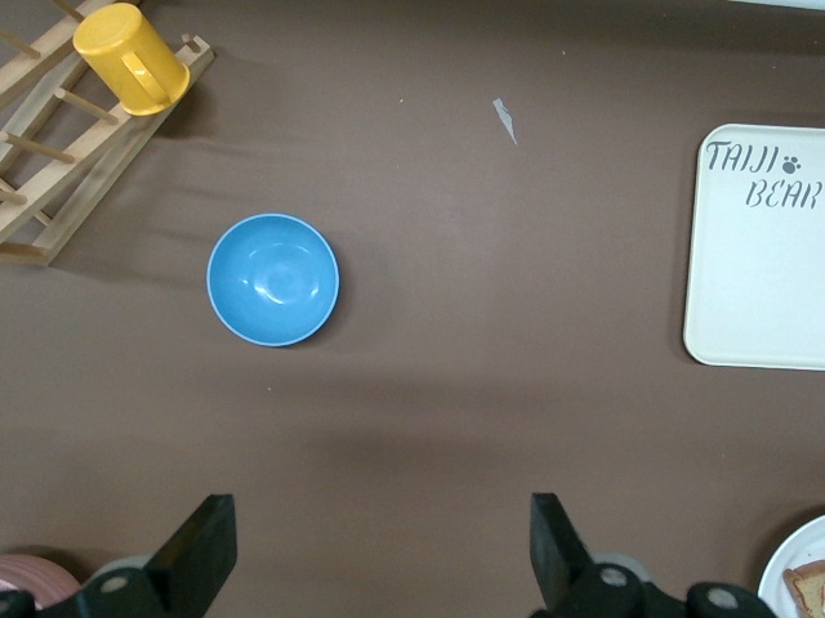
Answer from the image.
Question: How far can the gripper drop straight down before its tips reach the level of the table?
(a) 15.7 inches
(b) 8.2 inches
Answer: (a) 15.7 inches

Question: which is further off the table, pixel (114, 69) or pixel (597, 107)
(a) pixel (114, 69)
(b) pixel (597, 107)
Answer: (a) pixel (114, 69)

